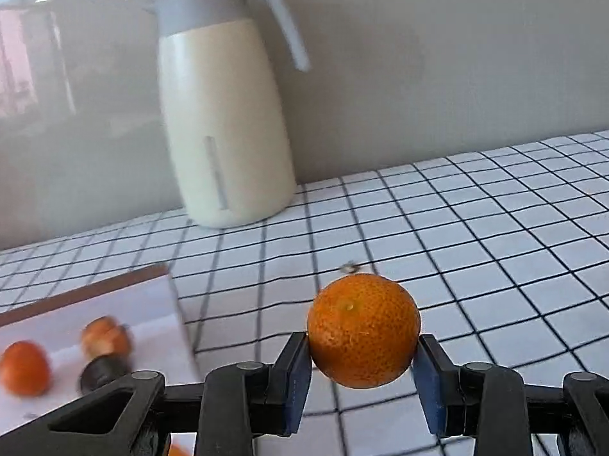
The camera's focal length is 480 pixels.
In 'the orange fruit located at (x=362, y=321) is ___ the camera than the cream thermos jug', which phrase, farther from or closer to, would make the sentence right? closer to
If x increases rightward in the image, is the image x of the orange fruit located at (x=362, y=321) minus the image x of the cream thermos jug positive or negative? positive
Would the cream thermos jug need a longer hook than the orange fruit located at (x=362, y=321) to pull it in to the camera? yes
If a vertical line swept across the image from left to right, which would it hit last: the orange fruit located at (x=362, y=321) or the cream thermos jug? the orange fruit
